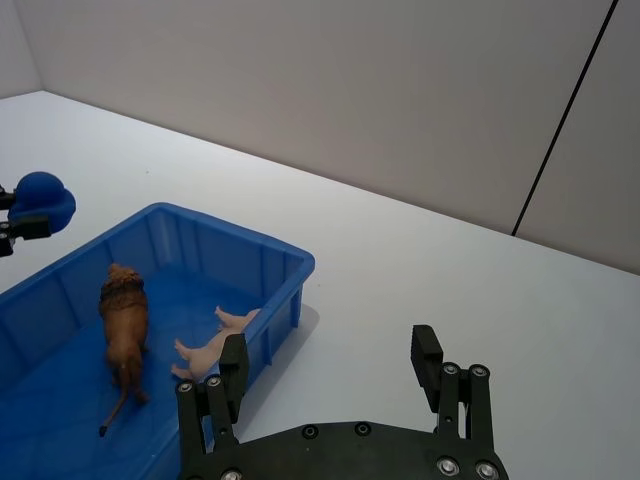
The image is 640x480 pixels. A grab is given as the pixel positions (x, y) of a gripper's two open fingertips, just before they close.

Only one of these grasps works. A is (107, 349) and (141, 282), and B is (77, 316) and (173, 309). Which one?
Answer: B

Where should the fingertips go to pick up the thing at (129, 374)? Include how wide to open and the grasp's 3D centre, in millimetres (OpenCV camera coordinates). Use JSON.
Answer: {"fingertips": [[90, 351], [163, 338]], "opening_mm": 52, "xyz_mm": [-144, 79, 296]}

